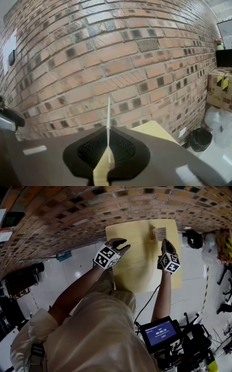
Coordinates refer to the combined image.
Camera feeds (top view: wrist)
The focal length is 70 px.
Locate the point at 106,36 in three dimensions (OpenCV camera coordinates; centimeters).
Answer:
(-3.5, -23.2, 23.8)

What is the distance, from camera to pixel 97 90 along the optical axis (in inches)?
11.21

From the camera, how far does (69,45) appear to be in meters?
0.222

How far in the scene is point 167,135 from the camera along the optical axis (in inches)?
9.45

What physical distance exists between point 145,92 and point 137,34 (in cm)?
26.5

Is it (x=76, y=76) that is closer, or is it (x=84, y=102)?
(x=76, y=76)

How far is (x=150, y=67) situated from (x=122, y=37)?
176 mm

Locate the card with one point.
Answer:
(108, 112)

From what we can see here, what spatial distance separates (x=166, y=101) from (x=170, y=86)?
3.42 inches

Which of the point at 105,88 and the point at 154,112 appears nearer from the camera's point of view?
the point at 105,88

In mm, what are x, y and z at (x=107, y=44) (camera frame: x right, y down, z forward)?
(-30, -195, 247)

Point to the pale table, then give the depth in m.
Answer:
(158,130), 0.284 m

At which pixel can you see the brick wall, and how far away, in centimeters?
(113, 45), 25.2 centimeters

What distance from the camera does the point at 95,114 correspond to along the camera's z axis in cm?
30.9

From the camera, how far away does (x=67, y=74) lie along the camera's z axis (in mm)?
249

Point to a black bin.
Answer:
(200,138)

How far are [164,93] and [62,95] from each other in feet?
1.647

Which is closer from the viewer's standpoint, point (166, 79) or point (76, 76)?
point (76, 76)

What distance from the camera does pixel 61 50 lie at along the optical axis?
220 millimetres

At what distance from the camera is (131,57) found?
27.3 centimetres

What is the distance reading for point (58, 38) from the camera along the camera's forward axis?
0.663 feet
